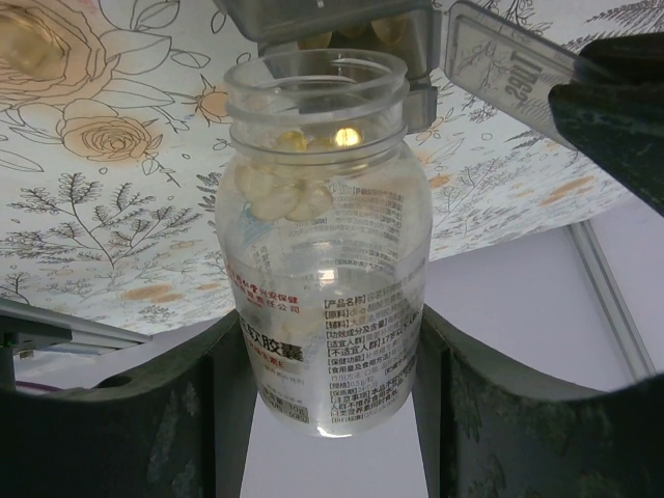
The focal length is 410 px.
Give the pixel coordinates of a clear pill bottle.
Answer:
(316, 208)

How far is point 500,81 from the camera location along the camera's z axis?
0.291ft

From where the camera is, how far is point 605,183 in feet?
1.429

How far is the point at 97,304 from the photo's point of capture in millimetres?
321

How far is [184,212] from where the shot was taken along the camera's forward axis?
0.203 meters

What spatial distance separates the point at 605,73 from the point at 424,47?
0.038 metres

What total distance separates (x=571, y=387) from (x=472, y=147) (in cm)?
18.7

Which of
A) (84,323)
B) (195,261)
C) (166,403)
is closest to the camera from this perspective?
(166,403)

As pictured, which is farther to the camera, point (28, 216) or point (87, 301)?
point (87, 301)

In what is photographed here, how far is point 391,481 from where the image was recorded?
1.917 feet

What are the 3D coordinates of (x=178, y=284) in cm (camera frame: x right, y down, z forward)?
(-12.9, 2.6, 33.4)

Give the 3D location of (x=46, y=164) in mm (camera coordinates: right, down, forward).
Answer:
(-98, -30, 136)

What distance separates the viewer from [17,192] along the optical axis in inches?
5.76

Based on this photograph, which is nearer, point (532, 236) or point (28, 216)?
point (28, 216)

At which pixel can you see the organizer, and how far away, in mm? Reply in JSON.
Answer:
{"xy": [323, 19], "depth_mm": 84}

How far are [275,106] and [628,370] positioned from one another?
2.718 ft

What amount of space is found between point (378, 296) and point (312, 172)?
0.091 feet

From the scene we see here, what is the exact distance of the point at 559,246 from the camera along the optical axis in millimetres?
710

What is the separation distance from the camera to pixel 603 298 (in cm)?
69.1
